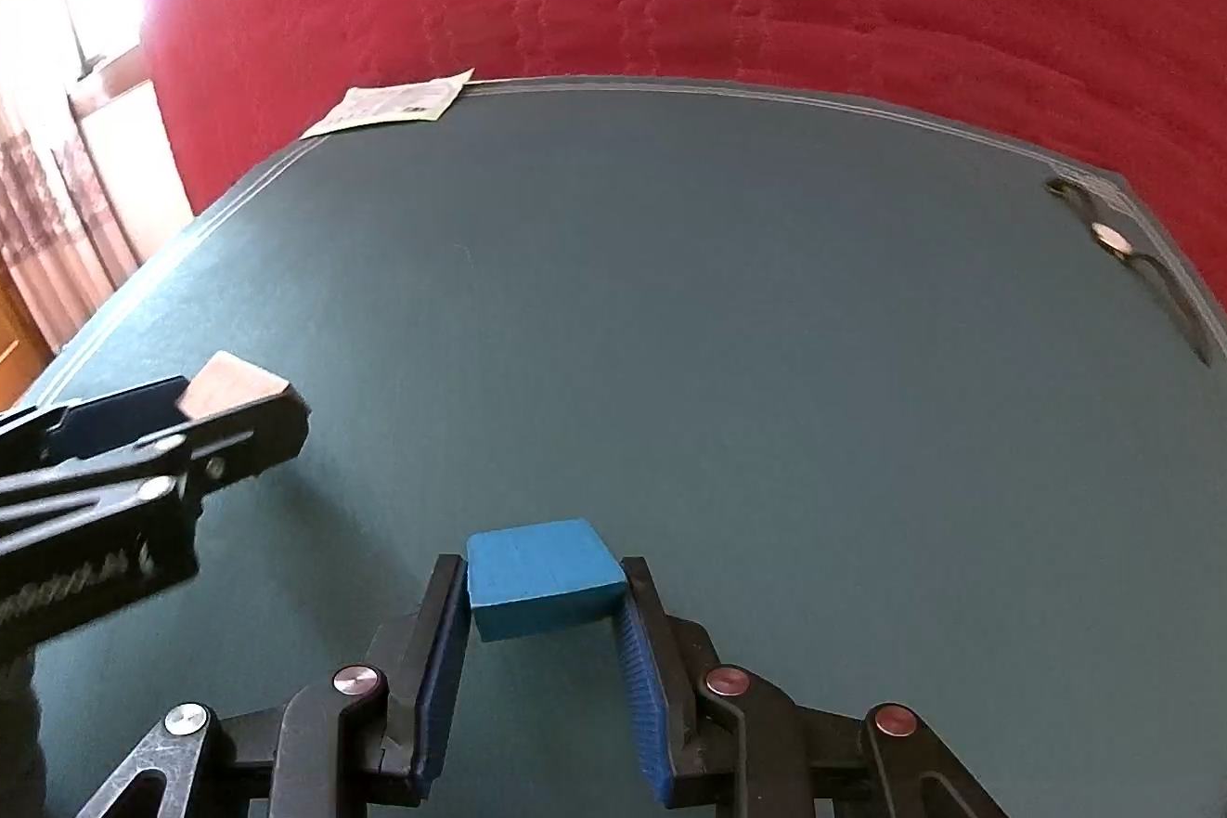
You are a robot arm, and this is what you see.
### What's the small blue block's width? Tell me briefly.
Probably around 3.0 cm.

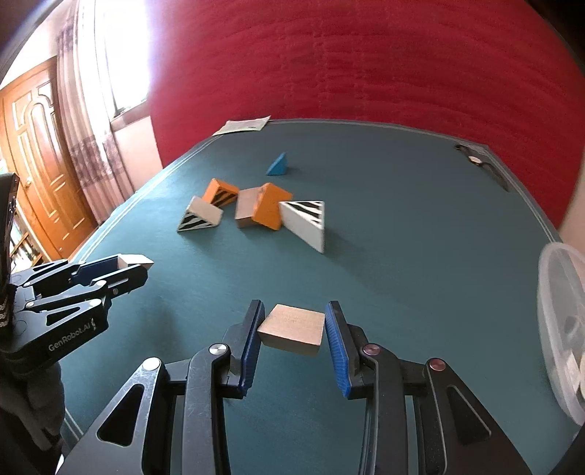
### What's the flat plain wooden block's width? Tell me briefly.
Probably around 3.0 cm.

